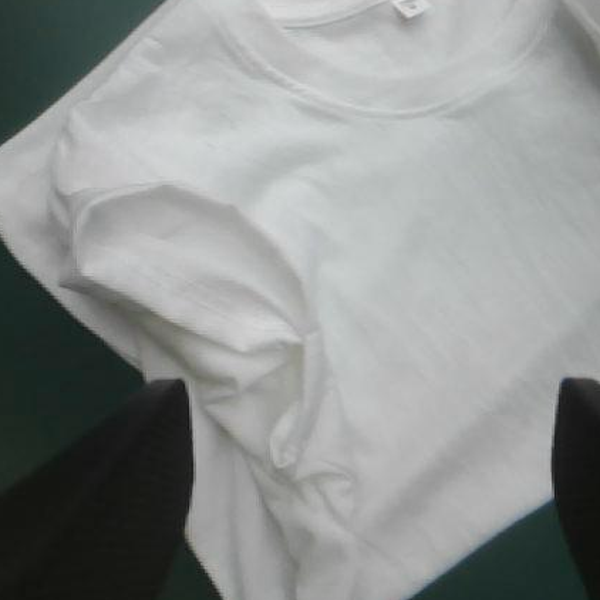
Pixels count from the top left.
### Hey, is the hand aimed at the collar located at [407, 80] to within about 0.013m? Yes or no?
no

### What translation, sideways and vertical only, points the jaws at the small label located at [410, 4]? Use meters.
Jog 0.020m right and 0.059m up.

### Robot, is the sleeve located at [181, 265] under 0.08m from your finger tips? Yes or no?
no

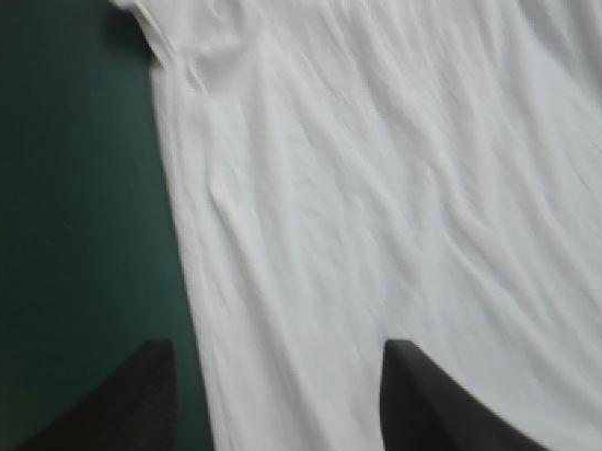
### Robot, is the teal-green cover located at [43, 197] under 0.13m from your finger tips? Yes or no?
no

